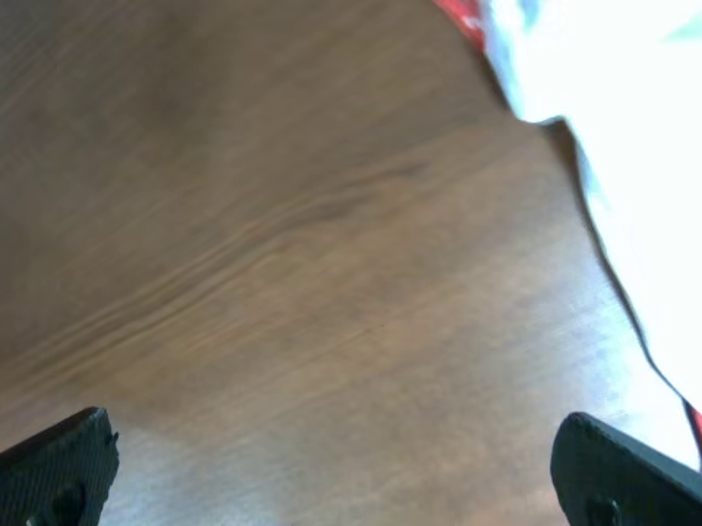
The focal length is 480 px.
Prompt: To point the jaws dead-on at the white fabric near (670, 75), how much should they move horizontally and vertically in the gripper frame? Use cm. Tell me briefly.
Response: Move the gripper 16.7cm right and 5.8cm up.

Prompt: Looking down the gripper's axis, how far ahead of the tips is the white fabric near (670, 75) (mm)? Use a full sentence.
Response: Measured along the approach axis, the fingertips are short of the white fabric near (670, 75) by 182mm.

